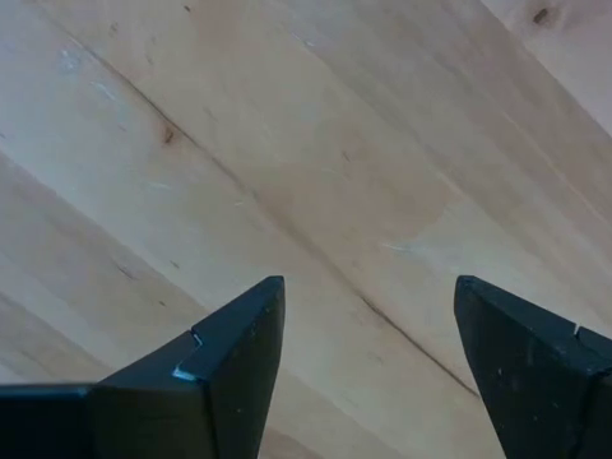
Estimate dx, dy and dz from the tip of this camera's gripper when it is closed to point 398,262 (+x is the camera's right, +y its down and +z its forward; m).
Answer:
(0.012, -0.007, 0.034)

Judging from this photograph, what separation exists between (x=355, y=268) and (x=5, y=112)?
12.4 cm

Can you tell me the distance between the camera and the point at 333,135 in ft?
0.436

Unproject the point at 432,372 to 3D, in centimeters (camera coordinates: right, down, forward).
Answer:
(4.8, 5.4, 15.1)

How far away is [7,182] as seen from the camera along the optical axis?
14.7cm

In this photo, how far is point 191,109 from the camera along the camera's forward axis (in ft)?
0.443

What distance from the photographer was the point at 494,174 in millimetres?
131

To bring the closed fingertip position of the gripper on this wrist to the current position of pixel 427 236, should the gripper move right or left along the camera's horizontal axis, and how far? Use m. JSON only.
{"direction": "right", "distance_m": 0.022}

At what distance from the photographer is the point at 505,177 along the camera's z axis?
0.131 m

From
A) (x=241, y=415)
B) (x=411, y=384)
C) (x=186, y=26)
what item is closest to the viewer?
(x=241, y=415)

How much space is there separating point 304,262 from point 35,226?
0.093 m

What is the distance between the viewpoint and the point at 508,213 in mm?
134

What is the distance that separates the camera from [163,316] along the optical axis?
0.155m

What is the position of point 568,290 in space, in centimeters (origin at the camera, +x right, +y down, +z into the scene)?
(9.2, 2.1, 13.8)

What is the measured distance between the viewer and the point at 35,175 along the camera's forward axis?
0.145 meters

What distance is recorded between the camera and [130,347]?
0.523ft

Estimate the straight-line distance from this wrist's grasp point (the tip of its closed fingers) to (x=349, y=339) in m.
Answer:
0.048

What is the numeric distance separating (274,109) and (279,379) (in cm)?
9.8

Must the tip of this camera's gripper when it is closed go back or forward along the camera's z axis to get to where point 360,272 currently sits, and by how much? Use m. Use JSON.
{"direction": "forward", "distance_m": 0.036}

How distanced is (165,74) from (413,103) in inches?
3.08

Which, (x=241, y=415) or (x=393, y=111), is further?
(x=393, y=111)

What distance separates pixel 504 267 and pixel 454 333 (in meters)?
0.030

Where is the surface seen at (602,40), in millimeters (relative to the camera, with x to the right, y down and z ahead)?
(90, -58, 118)

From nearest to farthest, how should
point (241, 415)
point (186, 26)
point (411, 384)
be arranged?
point (241, 415)
point (186, 26)
point (411, 384)

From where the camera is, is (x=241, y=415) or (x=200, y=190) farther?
(x=200, y=190)

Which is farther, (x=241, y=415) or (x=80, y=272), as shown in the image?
(x=80, y=272)

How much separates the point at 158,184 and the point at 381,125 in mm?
76
